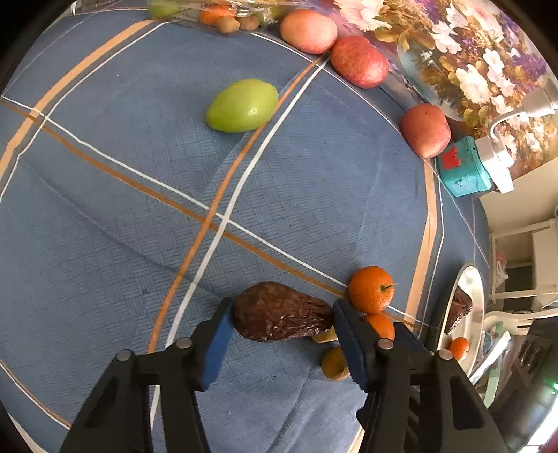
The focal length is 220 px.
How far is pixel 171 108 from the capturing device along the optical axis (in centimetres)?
11.4

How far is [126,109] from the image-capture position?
0.328ft

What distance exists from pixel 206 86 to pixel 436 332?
32.3 centimetres

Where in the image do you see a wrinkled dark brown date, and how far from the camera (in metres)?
[279,315], 0.098 metres

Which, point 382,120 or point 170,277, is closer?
point 170,277

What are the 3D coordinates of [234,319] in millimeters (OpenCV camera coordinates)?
(-24, 38, 104)

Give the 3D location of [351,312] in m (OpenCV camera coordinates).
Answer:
(0.034, 0.034, 0.099)

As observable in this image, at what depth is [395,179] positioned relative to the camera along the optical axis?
0.191 m

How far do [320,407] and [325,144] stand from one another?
213mm

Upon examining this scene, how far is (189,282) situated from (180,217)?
1.46 inches

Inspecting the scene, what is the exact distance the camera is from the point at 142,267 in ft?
0.329

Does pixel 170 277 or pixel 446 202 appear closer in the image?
pixel 170 277

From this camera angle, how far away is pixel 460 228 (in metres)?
0.265

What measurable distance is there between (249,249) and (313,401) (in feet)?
0.405

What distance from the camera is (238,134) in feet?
0.436

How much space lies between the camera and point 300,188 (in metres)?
0.146

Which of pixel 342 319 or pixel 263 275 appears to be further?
pixel 263 275

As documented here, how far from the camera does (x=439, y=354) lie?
60 millimetres
